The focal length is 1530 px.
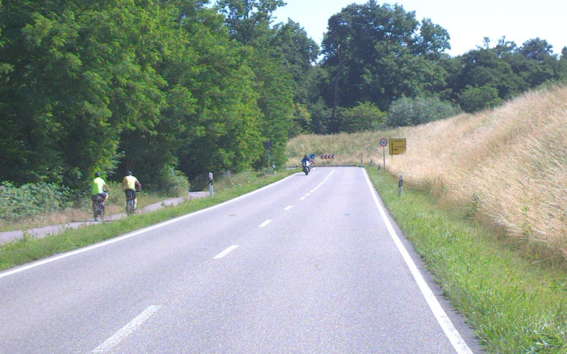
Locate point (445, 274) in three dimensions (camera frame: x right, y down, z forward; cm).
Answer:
(217, 131, 2048)

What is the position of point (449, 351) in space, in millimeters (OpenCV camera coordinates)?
(1355, 1417, 12403)

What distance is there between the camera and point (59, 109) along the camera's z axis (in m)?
52.1

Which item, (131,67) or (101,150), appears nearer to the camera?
(131,67)

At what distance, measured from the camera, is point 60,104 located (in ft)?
170

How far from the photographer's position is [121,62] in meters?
54.5

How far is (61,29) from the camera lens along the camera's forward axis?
5091 cm

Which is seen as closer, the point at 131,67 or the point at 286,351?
the point at 286,351

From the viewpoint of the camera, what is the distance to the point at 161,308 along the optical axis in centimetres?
1603

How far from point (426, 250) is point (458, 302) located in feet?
29.9

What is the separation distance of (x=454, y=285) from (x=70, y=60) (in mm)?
35304

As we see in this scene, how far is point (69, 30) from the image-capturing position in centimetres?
5113

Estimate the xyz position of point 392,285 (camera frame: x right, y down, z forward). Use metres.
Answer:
(1.34, 1.33, 18.69)

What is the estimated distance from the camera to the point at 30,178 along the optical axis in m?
53.1

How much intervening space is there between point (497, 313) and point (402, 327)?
0.89 meters

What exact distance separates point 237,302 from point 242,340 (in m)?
3.50

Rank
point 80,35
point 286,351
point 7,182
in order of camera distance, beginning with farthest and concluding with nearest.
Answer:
point 80,35
point 7,182
point 286,351

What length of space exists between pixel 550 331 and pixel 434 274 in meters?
8.68

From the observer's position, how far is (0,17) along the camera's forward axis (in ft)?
146

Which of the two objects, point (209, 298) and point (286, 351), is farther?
point (209, 298)

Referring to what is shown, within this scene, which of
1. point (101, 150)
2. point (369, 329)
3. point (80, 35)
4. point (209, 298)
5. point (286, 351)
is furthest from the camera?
point (101, 150)

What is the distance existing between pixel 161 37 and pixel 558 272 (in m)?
42.0

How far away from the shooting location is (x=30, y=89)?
53387 millimetres
